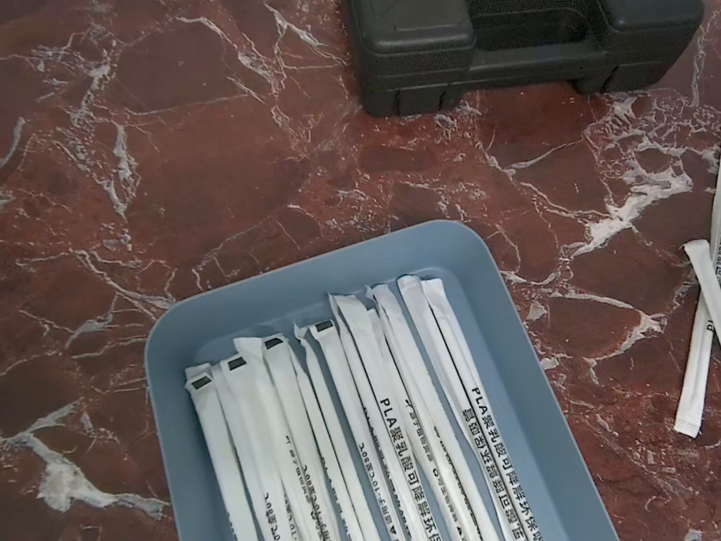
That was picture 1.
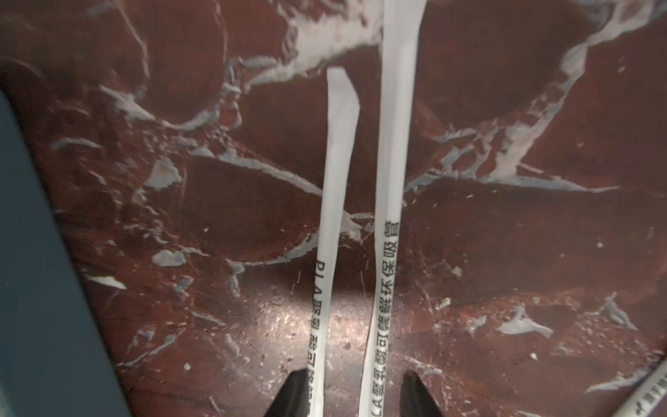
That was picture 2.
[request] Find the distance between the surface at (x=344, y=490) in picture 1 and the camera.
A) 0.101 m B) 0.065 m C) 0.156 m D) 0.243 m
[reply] D) 0.243 m
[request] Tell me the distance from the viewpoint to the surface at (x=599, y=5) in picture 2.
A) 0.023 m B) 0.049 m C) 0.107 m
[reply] C) 0.107 m
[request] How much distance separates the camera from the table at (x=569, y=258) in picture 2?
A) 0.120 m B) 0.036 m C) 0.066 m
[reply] A) 0.120 m
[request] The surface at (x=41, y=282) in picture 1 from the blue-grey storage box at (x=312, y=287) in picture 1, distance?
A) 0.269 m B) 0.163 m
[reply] B) 0.163 m
